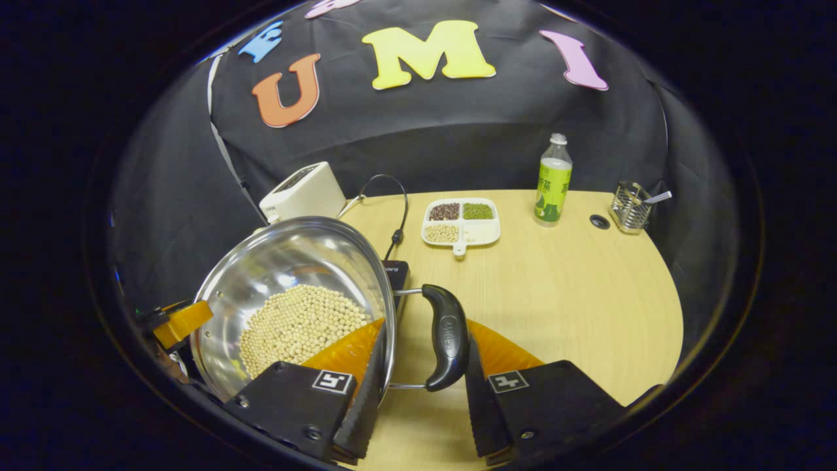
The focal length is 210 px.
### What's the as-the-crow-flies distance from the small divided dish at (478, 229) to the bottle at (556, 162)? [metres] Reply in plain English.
Straight-line distance, the small divided dish at (478, 229) to the bottle at (556, 162): 0.221 m.

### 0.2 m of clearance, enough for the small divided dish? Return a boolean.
true

